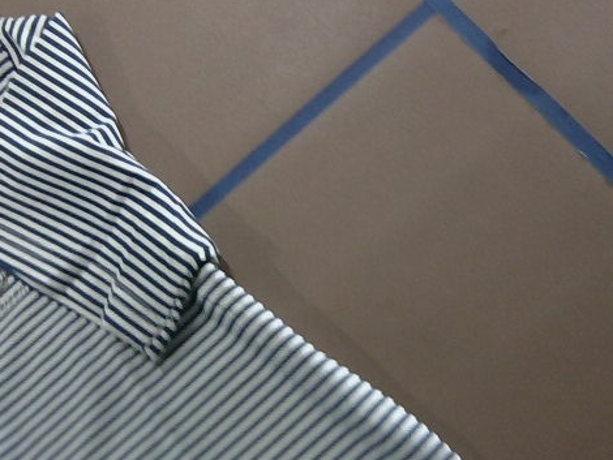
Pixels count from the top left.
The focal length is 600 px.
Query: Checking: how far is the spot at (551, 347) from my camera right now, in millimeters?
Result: Depth: 280 millimeters.
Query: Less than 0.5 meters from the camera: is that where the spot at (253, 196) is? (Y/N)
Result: Y.
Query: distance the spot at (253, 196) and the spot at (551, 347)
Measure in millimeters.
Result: That's roughly 169 millimeters.
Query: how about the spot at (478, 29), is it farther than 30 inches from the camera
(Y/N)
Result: N.
